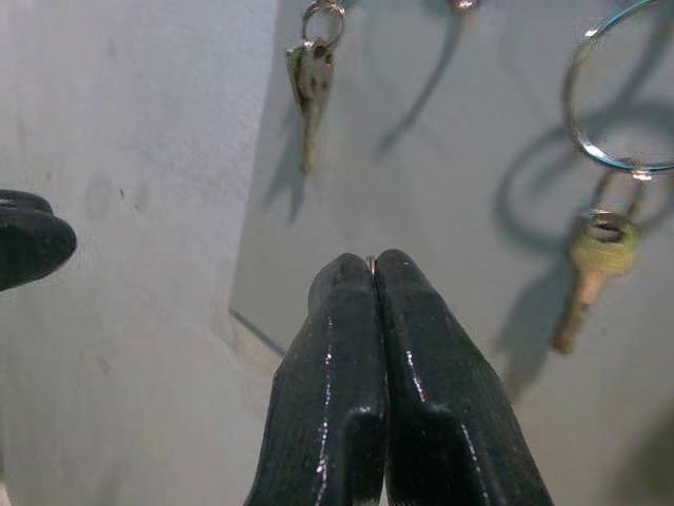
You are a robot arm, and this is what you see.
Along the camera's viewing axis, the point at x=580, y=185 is 11.6 cm out.
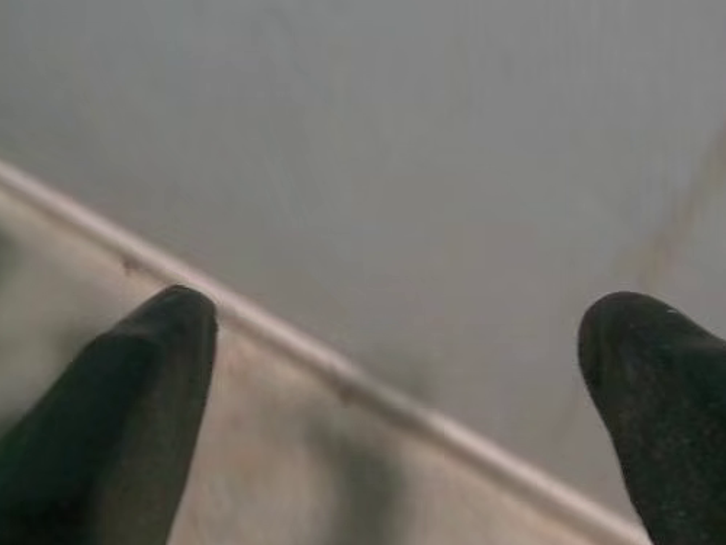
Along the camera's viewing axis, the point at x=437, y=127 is 27.0 cm out.
